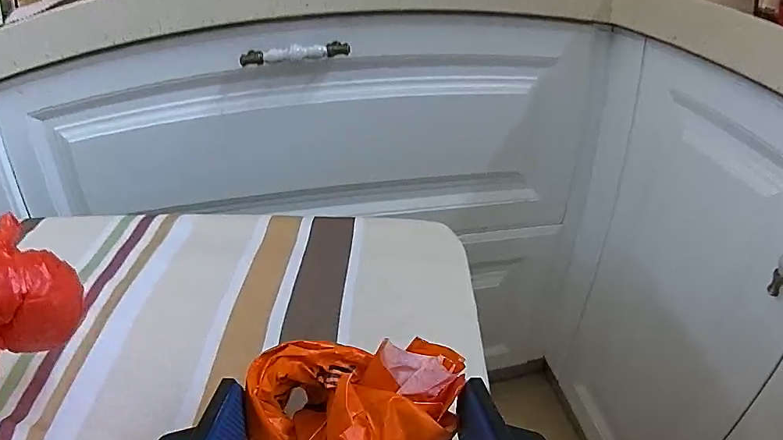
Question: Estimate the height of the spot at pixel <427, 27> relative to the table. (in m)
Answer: 0.101 m.

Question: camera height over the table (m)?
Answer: 0.172 m.

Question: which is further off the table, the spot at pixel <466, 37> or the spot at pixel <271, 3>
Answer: The spot at pixel <271, 3>.

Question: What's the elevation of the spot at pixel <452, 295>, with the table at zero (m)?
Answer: 0.000 m.

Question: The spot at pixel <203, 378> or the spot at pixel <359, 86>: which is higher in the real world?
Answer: The spot at pixel <359, 86>.

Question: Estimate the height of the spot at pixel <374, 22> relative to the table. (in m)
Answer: 0.108 m.

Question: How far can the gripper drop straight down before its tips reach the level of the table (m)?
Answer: 0.067 m.

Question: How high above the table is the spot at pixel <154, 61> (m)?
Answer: 0.091 m.

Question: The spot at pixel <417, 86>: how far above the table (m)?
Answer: 0.029 m.

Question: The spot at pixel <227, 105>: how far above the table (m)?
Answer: 0.025 m.

